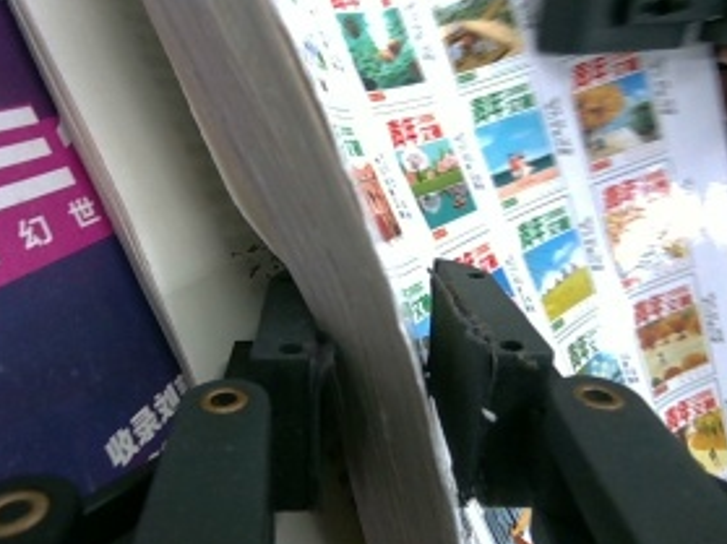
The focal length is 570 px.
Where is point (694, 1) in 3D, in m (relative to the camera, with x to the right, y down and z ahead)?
(0.086, -0.070, 0.150)

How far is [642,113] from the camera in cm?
18.3

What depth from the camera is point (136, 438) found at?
0.087 m

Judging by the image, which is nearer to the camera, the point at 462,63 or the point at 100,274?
the point at 100,274

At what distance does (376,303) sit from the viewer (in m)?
0.083

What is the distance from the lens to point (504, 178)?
16.2 centimetres

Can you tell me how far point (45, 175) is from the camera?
0.296ft

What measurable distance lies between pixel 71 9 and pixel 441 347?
0.257 feet

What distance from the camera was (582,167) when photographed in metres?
0.177

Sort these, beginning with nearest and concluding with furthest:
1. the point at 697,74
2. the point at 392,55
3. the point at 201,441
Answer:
the point at 201,441
the point at 392,55
the point at 697,74

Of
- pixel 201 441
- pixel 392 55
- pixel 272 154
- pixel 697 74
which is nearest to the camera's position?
pixel 201 441

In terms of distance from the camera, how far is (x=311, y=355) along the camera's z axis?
76 mm

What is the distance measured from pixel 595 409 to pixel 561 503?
1.2 cm

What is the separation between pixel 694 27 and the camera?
0.514ft

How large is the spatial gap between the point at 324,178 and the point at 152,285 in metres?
0.038

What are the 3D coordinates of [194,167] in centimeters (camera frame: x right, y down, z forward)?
(-2.8, -1.7, 9.3)

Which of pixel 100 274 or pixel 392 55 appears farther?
pixel 392 55

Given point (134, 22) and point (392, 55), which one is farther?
point (392, 55)

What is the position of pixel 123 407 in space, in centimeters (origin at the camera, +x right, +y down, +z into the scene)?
(-3.8, 2.1, 8.7)

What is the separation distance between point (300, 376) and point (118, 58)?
5.9 centimetres

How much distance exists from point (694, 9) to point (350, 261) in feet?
0.428

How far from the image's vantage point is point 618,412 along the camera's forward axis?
6.7 cm

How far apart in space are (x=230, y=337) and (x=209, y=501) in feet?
0.125
